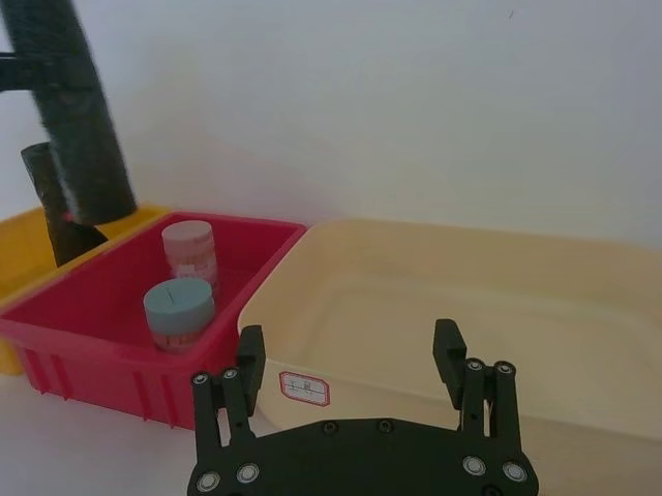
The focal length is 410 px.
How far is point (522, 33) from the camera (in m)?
0.357
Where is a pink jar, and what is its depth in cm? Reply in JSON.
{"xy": [189, 238], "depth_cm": 40.1}
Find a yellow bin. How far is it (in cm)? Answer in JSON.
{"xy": [28, 268], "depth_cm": 49.6}
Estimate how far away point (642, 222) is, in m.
0.399
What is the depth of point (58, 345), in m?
0.276
